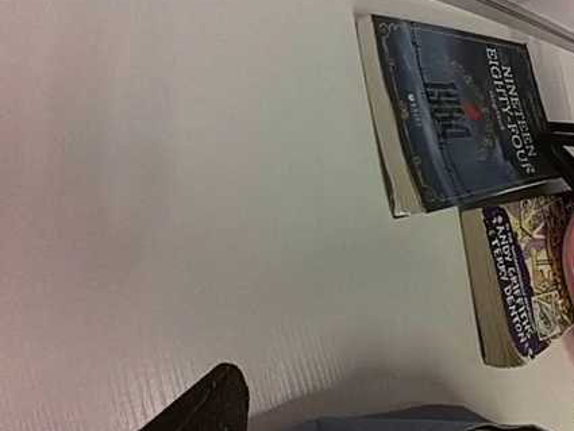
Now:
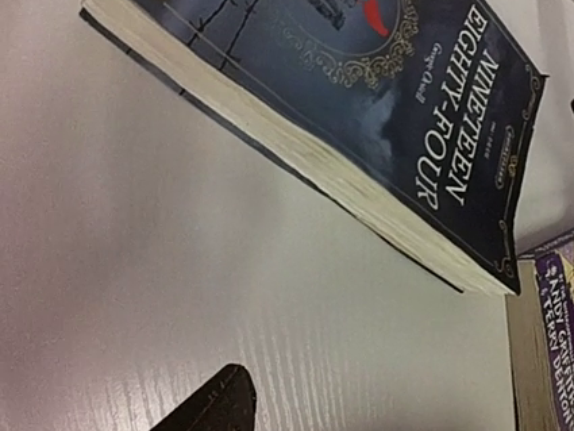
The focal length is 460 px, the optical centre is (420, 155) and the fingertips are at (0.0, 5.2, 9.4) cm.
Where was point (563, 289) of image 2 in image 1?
[510, 236]
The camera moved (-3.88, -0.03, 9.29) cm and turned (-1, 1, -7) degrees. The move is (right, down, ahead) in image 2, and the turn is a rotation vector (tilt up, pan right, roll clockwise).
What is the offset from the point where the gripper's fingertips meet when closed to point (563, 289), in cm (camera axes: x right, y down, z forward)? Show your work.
Match in image 1: (510, 236)
Lens distortion: too large to triangulate
Depth: about 26.5 cm
Right of the camera: about 8.8 cm
Down from the camera: about 8.3 cm
Offset = (right, down, depth) - fingertips = (8.8, 8.3, 26.5) - (0.0, 5.2, 9.4) = (8.8, 3.1, 17.1) cm
If I closed now, would that point be between the fingertips? no
